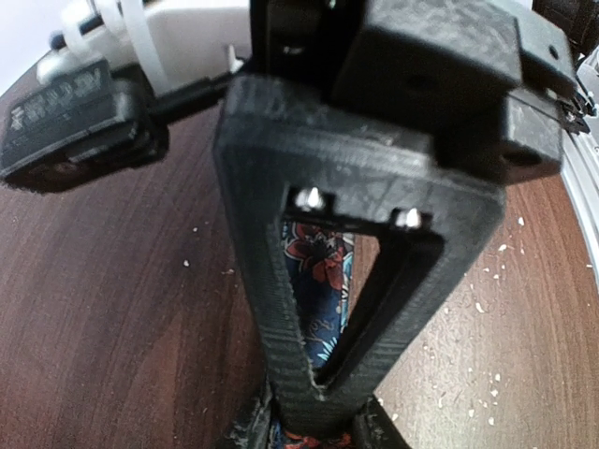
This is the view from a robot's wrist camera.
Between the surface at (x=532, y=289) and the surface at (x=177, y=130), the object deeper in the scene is the surface at (x=177, y=130).
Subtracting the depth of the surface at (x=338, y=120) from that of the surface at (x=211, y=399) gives 2.9 inches.
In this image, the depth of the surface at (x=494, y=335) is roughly 5.7 inches.
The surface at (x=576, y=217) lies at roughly 7.5 inches from the camera.
